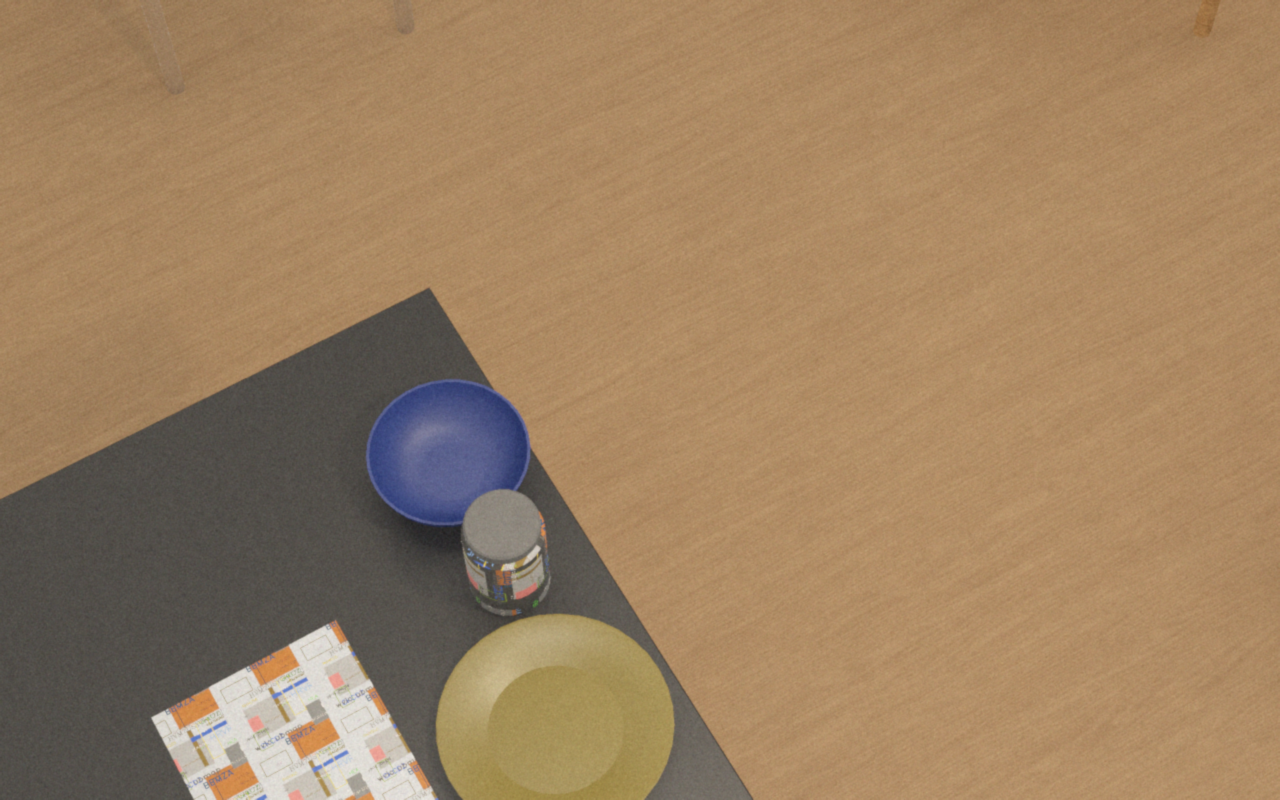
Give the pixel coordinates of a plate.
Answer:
(555,714)

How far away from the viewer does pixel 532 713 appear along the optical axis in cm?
245.2

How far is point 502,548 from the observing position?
7.852 ft

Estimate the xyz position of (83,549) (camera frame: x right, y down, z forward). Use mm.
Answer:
(-587, 158, 2551)

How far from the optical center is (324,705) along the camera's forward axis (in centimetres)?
246.3

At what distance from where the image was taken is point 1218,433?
3.536 meters

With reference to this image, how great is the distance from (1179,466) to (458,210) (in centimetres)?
115.6

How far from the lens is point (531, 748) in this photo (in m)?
2.434

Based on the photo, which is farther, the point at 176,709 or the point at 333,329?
the point at 333,329

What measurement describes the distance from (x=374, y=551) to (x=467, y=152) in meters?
1.361

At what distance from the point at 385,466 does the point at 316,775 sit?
1.121ft

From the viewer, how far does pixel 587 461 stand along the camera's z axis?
3.528 metres

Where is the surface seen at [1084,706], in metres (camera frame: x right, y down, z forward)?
(0.614, 0.423, 3.336)

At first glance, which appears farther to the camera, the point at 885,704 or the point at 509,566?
the point at 885,704

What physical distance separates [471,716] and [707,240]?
1.410m

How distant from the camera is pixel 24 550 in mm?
2552

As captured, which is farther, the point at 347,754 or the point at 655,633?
the point at 655,633

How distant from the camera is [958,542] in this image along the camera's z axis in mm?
3458
